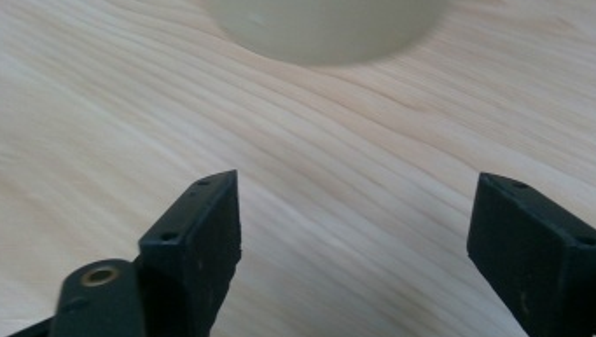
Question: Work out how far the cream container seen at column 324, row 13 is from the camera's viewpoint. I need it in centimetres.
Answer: Approximately 16.0 centimeters.

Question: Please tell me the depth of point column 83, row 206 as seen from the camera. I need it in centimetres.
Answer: Close to 14.0 centimeters.

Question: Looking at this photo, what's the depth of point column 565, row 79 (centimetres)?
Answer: Maybe 16.7 centimeters.

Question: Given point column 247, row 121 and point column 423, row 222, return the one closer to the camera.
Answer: Point column 423, row 222.

